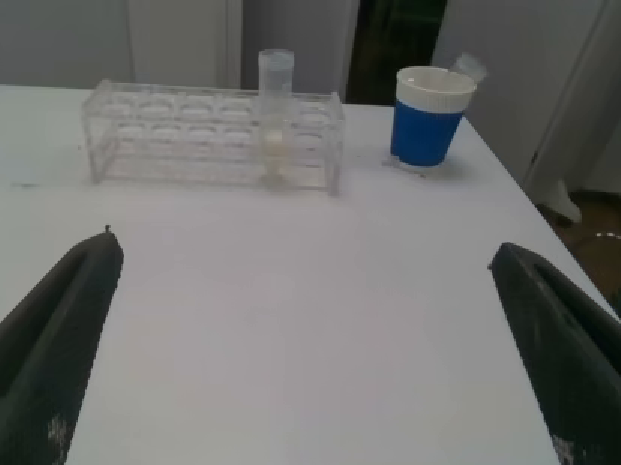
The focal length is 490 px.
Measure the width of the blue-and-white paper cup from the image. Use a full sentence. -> A grasp on the blue-and-white paper cup requires a jaw opening of about 2.5 inches.
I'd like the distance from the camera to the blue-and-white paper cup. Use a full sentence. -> The depth of the blue-and-white paper cup is 19.6 inches.
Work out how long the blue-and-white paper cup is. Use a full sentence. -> The estimate for the length of the blue-and-white paper cup is 3.9 inches.
